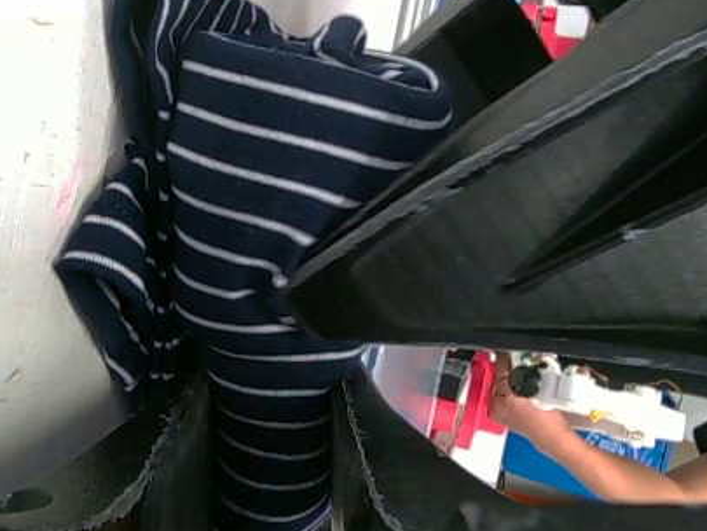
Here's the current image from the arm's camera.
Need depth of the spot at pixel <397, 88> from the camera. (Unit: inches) That's 4.1 inches.
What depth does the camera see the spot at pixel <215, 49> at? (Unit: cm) 10.3 centimeters.
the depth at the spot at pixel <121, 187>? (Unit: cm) Looks like 10.7 centimeters.
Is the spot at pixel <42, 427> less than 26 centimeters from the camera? yes
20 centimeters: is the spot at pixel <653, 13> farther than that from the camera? no
